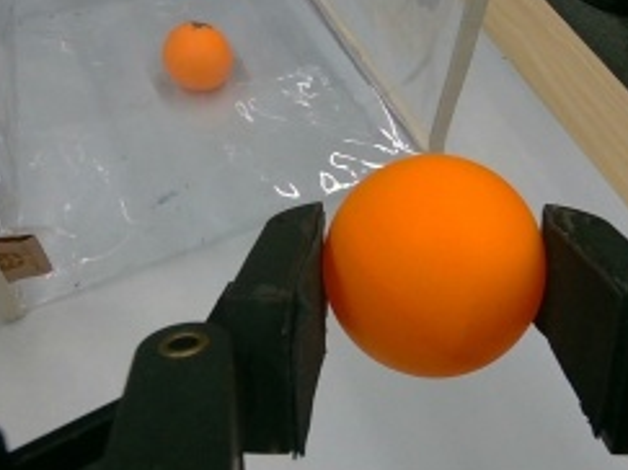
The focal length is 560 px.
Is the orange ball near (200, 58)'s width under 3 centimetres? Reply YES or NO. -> NO
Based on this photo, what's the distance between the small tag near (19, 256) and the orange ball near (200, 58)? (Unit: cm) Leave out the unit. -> 15.3
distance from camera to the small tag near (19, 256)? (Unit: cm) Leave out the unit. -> 23.7
